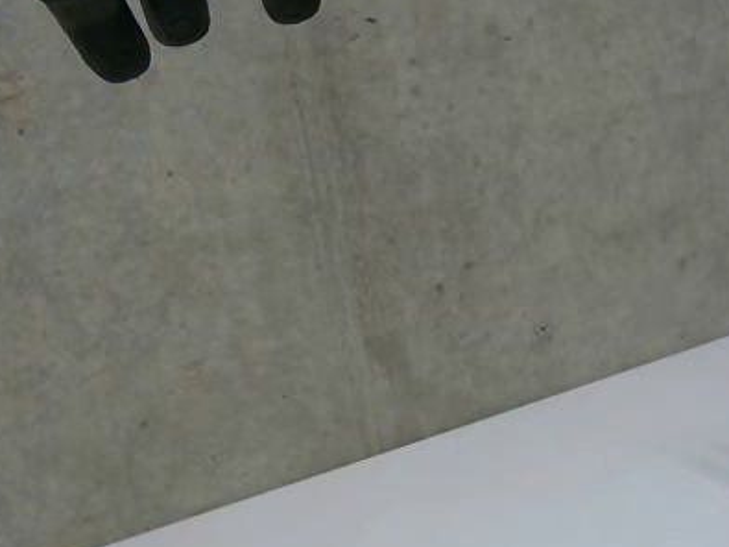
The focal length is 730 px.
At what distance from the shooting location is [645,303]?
0.83 metres

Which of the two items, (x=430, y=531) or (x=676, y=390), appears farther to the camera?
(x=676, y=390)

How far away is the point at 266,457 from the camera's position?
713mm

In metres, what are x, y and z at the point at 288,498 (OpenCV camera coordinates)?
(-0.071, 0.212, 0.694)

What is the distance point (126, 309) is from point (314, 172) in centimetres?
21.0

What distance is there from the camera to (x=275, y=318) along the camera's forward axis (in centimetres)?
69.7

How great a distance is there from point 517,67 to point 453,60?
0.243 feet

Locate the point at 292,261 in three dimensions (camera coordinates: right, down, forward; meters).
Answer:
(-0.068, -0.012, 0.694)

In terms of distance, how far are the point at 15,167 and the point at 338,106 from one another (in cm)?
28.4

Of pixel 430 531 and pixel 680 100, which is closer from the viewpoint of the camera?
pixel 430 531

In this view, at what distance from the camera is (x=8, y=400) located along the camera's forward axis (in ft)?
2.09

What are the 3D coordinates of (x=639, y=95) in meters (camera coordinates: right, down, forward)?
(0.308, -0.199, 0.788)

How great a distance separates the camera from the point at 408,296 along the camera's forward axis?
0.74m

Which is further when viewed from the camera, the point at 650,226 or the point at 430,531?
the point at 650,226

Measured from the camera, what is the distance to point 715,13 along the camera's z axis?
2.638 feet

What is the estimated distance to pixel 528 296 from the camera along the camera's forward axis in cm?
77.9

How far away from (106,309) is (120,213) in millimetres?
86

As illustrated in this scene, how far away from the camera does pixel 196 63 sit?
0.64 meters

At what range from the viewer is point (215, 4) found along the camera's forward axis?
0.64 m

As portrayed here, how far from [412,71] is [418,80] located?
10 millimetres

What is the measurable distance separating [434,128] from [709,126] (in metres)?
0.35
